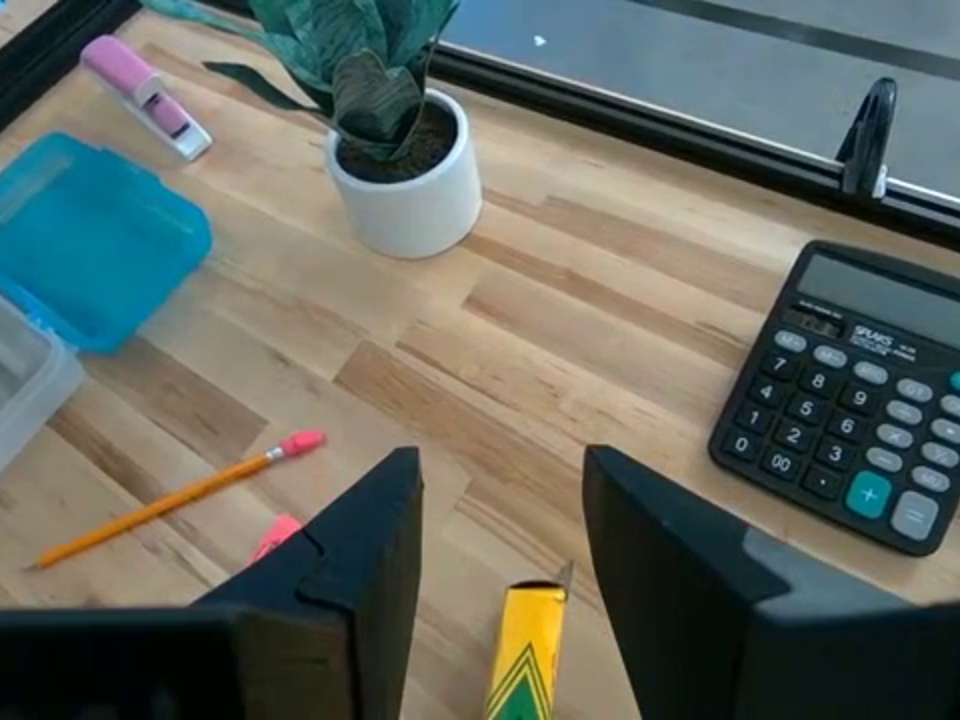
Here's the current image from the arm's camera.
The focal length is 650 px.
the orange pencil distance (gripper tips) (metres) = 0.32
